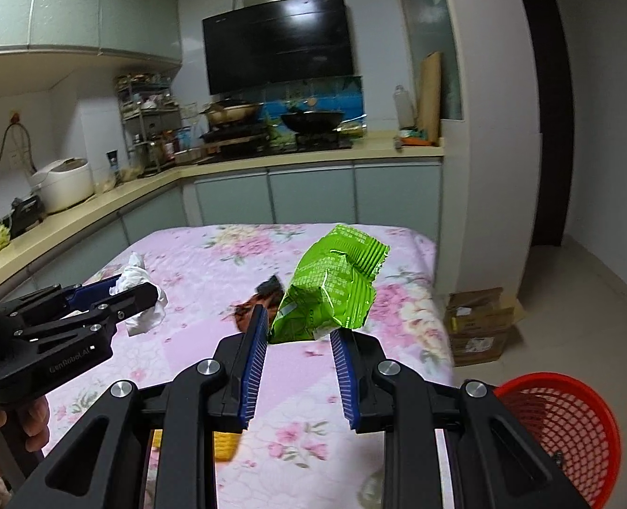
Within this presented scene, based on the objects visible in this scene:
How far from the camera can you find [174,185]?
1201mm

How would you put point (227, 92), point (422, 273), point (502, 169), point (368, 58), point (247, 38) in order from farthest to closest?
1. point (227, 92)
2. point (368, 58)
3. point (247, 38)
4. point (502, 169)
5. point (422, 273)

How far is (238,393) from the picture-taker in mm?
69

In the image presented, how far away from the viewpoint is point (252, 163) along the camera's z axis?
1176mm

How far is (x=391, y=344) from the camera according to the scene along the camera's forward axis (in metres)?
0.296

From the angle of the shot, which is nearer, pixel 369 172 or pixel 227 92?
pixel 369 172

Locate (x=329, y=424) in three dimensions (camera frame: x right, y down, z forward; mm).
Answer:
(16, 147, 219)

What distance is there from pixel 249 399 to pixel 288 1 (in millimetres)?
1781

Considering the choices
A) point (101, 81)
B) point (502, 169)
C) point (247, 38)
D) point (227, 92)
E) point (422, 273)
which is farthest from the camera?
point (227, 92)

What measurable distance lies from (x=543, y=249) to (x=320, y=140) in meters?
1.830

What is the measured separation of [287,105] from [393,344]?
1597 mm

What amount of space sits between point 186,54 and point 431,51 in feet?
4.763

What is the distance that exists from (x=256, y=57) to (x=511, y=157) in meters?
1.363

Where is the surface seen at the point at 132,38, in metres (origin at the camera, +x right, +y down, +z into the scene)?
(-0.914, -1.107, 0.949)

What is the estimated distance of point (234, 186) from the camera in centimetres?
122.4

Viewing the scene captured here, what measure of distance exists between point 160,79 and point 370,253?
1866 mm

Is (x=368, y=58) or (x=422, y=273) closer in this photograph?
(x=422, y=273)

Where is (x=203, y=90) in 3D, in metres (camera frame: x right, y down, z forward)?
(-0.675, -1.021, 1.498)

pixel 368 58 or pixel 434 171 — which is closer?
pixel 434 171

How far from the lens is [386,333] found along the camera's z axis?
1.029 feet

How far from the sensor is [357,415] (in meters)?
0.065

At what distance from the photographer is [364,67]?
1.385 meters

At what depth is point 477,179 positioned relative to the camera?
2.751 ft
